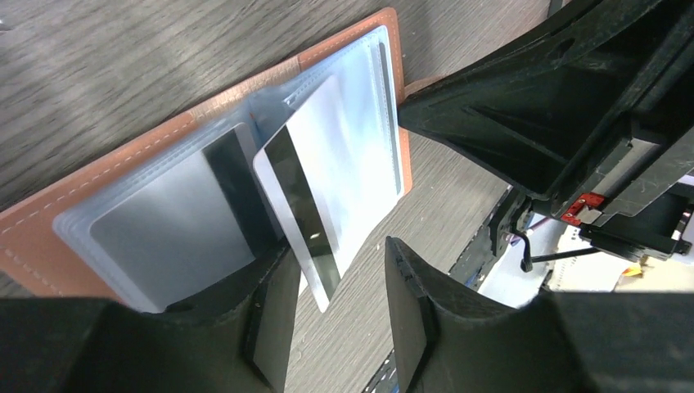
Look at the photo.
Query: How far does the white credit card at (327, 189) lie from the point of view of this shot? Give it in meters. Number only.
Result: 0.146
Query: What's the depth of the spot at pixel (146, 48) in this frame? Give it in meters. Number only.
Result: 0.095
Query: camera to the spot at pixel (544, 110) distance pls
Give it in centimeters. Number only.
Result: 14.0
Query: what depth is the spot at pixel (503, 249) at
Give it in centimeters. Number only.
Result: 43.5
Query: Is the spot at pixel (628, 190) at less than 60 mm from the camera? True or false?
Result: False.
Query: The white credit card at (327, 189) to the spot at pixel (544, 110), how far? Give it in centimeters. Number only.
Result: 9.2
